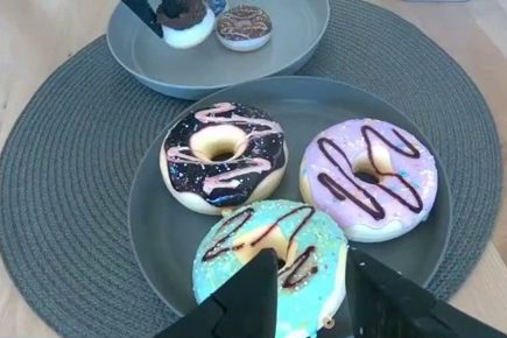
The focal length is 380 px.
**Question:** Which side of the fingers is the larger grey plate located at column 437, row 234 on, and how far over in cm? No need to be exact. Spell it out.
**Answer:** Eight centimetres to the right

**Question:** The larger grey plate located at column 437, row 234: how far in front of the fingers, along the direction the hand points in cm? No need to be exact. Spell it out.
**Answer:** Ten centimetres

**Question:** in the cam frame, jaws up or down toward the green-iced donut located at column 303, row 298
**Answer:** Down

